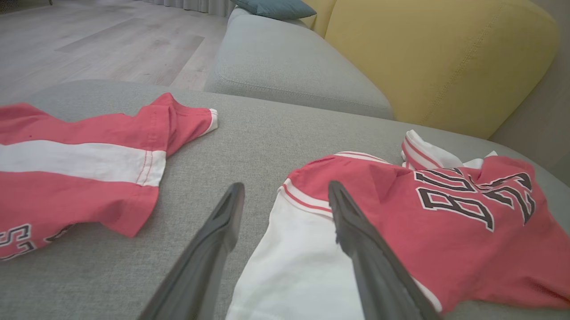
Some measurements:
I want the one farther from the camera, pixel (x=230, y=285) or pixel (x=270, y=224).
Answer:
pixel (x=270, y=224)
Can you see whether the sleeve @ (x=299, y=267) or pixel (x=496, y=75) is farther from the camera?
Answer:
pixel (x=496, y=75)
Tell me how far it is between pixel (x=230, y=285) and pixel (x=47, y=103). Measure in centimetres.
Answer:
approximately 34.7 cm
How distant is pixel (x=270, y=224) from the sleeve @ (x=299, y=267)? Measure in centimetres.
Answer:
approximately 4.5 cm
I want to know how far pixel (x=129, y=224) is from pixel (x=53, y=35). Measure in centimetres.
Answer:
approximately 210.9 cm
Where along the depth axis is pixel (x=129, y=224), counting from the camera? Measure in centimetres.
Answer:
approximately 15.3 cm
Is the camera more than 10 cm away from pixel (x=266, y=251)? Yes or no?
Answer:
yes
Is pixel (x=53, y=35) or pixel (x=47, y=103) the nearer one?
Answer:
pixel (x=47, y=103)
